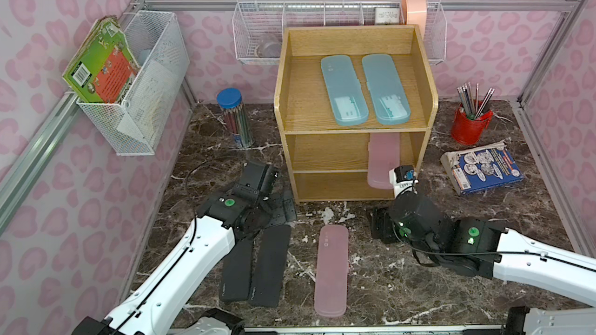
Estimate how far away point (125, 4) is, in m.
0.91
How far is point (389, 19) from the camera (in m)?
0.94
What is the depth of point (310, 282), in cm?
84.3
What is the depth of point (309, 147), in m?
0.89
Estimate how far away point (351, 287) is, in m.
0.84
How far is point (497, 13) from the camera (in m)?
1.02
